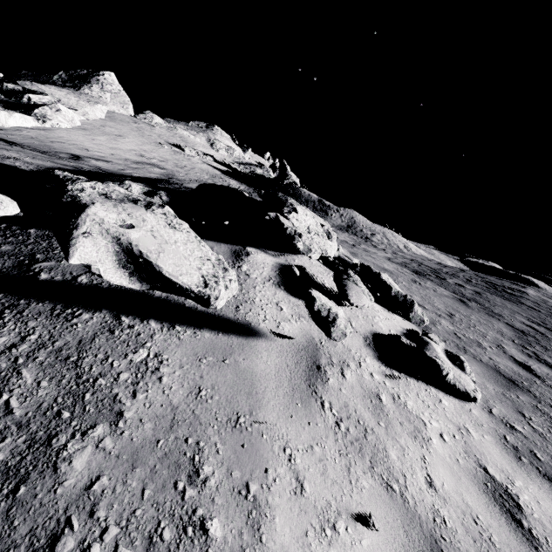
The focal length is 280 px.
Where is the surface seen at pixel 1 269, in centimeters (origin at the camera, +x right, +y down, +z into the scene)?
(-283, -7, 288)

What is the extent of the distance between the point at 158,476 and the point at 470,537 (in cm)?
222

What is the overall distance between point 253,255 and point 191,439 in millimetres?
3296

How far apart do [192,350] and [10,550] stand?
58.1 inches

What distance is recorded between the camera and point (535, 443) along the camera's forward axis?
3.32 metres

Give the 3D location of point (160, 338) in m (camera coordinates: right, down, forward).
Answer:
(-1.06, 0.58, 2.58)

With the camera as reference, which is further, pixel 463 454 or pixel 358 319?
pixel 358 319

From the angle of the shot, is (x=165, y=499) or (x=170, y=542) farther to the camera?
(x=165, y=499)

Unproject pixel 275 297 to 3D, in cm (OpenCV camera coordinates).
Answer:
(-1, 30, 384)

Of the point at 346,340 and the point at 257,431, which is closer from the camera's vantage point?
the point at 257,431

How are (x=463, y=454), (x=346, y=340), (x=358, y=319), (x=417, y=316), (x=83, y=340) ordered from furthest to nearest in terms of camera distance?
(x=417, y=316) → (x=358, y=319) → (x=346, y=340) → (x=463, y=454) → (x=83, y=340)

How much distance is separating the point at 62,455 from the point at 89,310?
54.0 inches

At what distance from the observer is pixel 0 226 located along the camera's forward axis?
357cm

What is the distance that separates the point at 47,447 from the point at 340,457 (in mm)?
1929

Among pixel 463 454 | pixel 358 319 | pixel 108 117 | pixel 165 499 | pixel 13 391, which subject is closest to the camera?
pixel 165 499

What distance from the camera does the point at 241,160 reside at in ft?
175

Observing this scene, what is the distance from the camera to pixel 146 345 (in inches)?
97.0

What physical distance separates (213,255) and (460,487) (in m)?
2.82

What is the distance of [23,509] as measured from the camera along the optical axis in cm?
139

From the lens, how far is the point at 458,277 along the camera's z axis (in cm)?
1553

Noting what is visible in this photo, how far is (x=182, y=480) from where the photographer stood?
65.2 inches

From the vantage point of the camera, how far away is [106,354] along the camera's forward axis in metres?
2.28

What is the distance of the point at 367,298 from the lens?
4.52 metres
